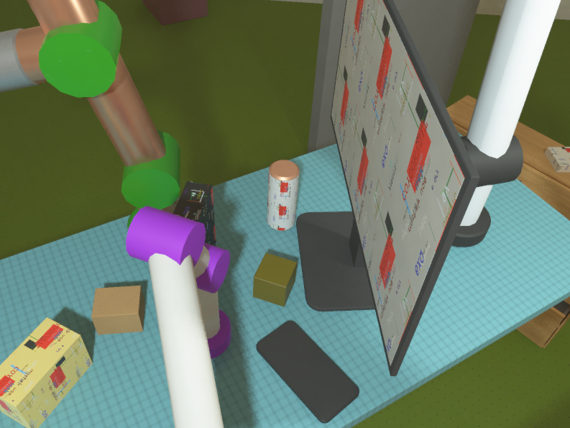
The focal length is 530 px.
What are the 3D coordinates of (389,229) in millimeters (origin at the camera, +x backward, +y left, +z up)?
(-673, -132, -20)

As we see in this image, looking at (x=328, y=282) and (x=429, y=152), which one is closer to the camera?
(x=429, y=152)

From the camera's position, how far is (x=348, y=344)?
0.836 meters

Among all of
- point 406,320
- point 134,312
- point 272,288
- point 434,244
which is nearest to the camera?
point 434,244

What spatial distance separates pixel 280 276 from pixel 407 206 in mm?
311

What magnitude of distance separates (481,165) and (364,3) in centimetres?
31.7

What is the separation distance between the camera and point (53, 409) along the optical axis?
2.433 ft

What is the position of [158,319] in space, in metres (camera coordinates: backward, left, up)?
(-0.544, 0.129, -0.108)

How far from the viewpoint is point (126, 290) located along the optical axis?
0.825 m

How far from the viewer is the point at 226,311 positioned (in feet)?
2.845

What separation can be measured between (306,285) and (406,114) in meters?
0.393

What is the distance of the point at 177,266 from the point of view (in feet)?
1.800

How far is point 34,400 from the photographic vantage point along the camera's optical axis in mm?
693

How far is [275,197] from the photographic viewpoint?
3.060 feet

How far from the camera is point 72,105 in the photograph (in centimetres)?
268.9

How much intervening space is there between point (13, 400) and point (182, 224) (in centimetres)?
33.8

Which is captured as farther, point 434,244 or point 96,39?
point 96,39
